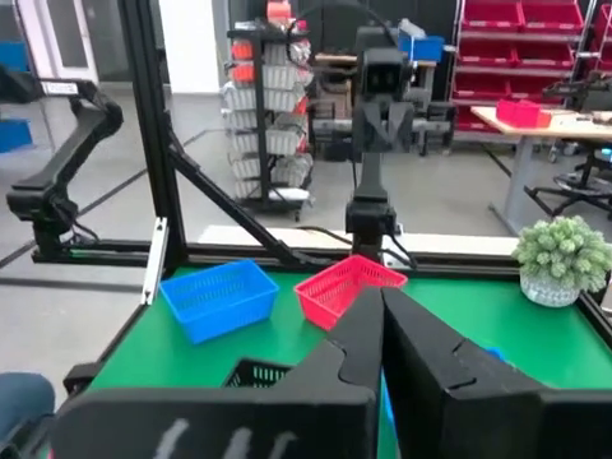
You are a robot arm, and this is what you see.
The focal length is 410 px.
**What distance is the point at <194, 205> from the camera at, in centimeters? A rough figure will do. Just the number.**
297

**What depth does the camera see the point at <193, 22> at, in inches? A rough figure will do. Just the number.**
184

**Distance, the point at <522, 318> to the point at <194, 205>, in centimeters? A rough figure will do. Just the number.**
261

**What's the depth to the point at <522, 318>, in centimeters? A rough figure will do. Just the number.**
63

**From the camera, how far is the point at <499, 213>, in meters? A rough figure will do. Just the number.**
2.91

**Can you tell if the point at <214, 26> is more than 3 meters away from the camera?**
yep

